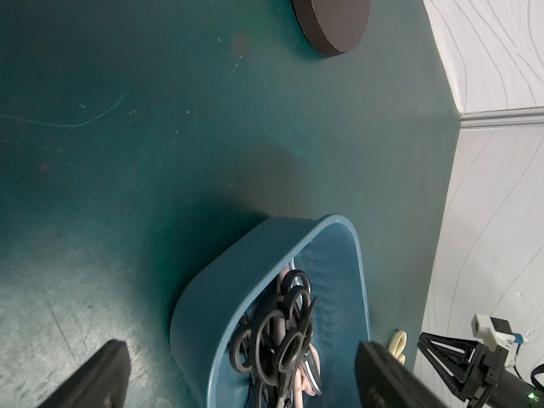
Taking depth into account, the surface at (355, 96) and the surface at (95, 165) are 29.1 cm apart.
The camera is separated from the surface at (56, 120) by 12.3 cm.
As the crow flies, the surface at (380, 200) to the surface at (473, 199) is 43.2 cm.
The depth of the surface at (95, 165) is 13.8 cm.
Straight-line distance, the surface at (218, 171) to the surface at (266, 47): 10.3 cm.
From the viewpoint of this photo, the surface at (380, 200) is 42.4 cm away.
The surface at (266, 47) sits 22.1 cm from the camera.
